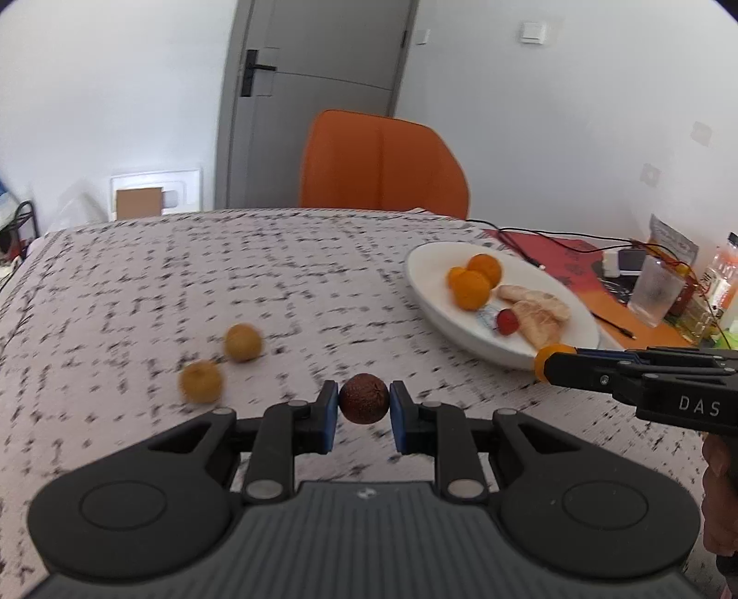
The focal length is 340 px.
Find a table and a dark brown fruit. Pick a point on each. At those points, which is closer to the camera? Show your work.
Table: at (185, 277), depth ~ 29.3 cm
Dark brown fruit: at (363, 399), depth ~ 13.8 cm
Compare the depths: 13.8 < 29.3
Closer: dark brown fruit
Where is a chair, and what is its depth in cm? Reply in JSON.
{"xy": [383, 161], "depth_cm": 81.5}
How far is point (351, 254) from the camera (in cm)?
39.0
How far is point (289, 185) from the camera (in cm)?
162.1
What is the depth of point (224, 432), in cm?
8.2
